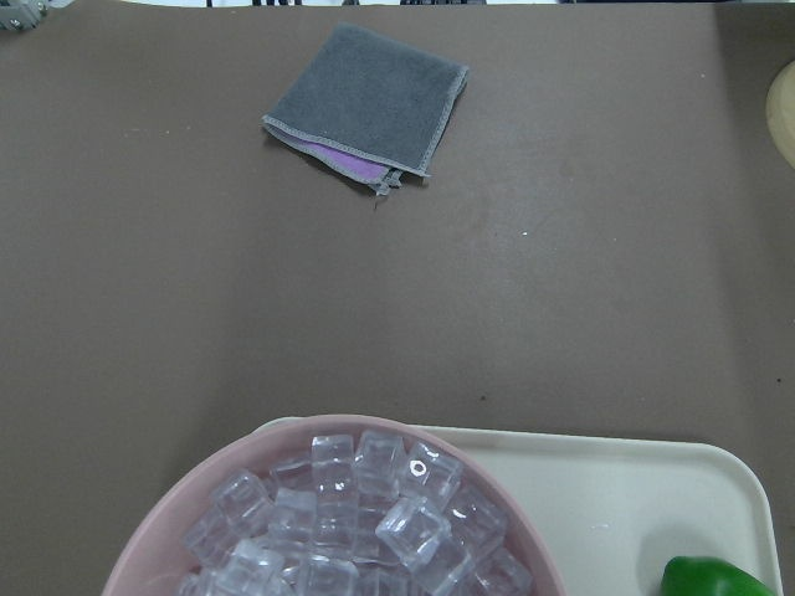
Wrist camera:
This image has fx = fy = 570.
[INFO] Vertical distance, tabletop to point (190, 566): 55 mm
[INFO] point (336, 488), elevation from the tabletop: 85 mm
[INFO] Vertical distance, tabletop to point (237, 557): 88 mm
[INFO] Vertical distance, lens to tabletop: 366 mm
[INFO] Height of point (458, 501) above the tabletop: 94 mm
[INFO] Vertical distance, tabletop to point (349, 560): 77 mm
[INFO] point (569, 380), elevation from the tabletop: 0 mm
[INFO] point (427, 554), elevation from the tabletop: 92 mm
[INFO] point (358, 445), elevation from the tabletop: 91 mm
